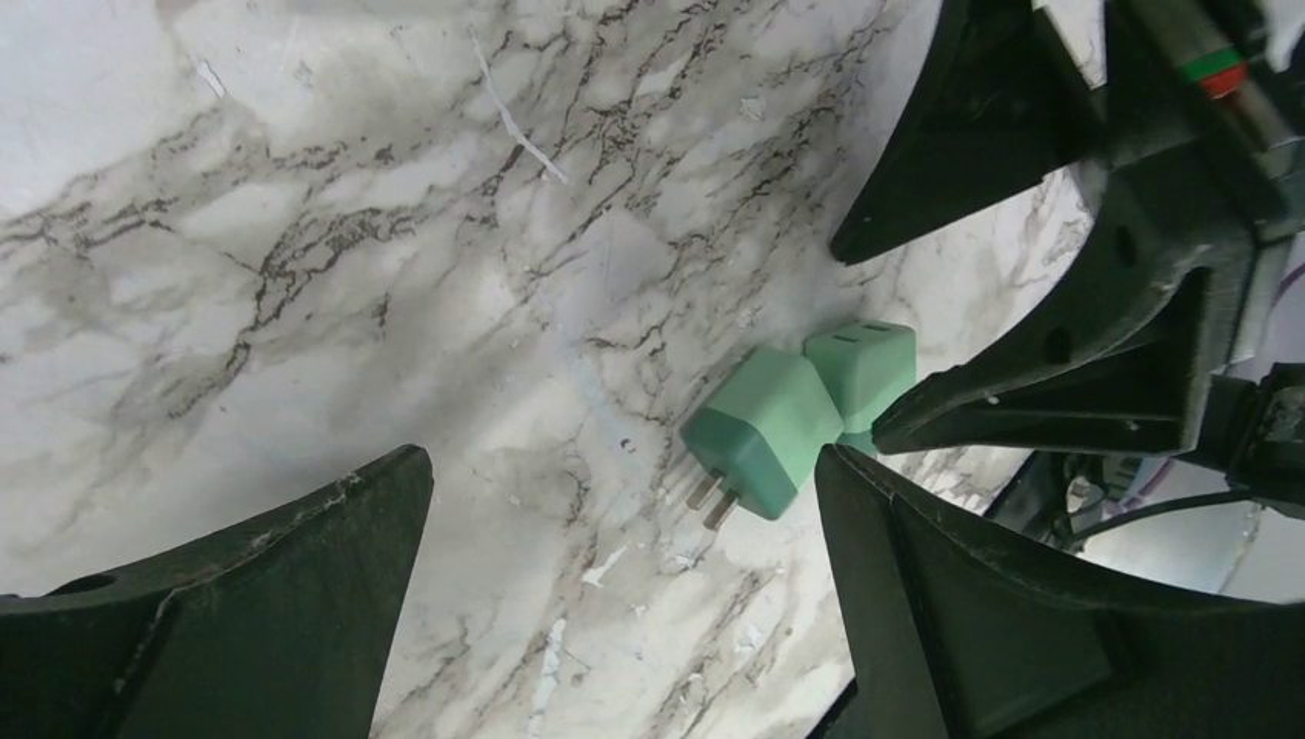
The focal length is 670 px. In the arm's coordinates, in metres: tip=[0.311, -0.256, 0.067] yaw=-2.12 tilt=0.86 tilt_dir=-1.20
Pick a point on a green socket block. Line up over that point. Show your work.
Green socket block: at (764, 424)
Going straight down, the gripper lands at: (525, 410)
Offset right in the image ≈ 0.070 m
Offset up in the image ≈ -0.010 m
Image right, in the arm's axes = (cos(yaw), sin(yaw)) = (cos(-2.12), sin(-2.12)) = (-0.522, -0.853)
Image up, in the arm's axes = (-sin(yaw), cos(yaw)) = (0.853, -0.522)
Move = offset right × image right + offset up × image up = 0.070 × (-0.522, -0.853) + (-0.010) × (0.853, -0.522) = (-0.045, -0.054) m
Goal = tip + move = (0.311, -0.256) + (-0.045, -0.054) = (0.266, -0.310) m
Length of the move = √((-0.045)² + (-0.054)²) = 0.070 m
Lined up before the move (within 0.02 m)? 0.070 ≥ 0.02, so no
